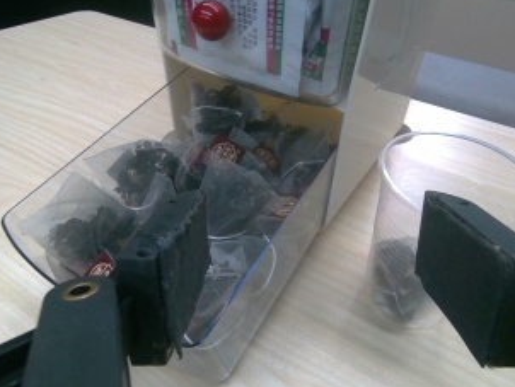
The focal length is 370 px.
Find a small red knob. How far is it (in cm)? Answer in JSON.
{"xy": [210, 14], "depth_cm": 16.1}
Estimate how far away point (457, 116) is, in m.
0.394
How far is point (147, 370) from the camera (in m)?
0.182
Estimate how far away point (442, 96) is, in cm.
175.6
